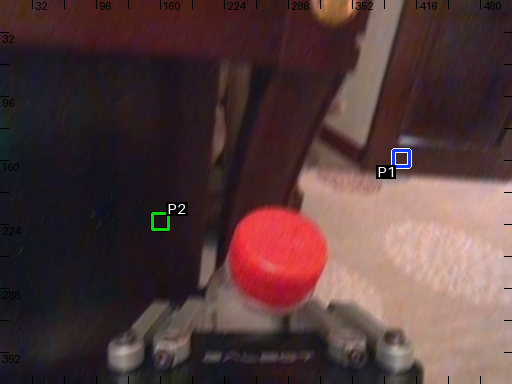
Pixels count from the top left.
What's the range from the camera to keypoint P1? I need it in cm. 195.7 centimetres
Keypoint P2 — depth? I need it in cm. 78.3 centimetres
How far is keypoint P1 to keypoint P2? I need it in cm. 147.8 centimetres
